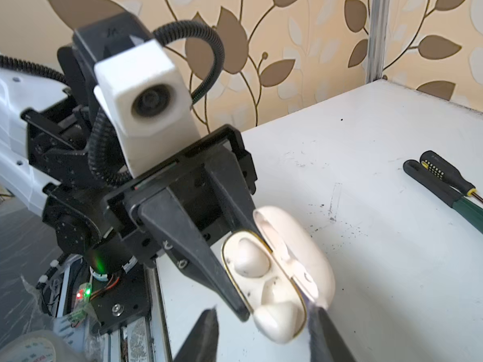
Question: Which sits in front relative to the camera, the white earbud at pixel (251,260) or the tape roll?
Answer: The white earbud.

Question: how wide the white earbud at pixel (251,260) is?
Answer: Around 1.8 cm.

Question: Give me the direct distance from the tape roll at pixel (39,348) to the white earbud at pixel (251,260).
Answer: Around 31.5 cm.

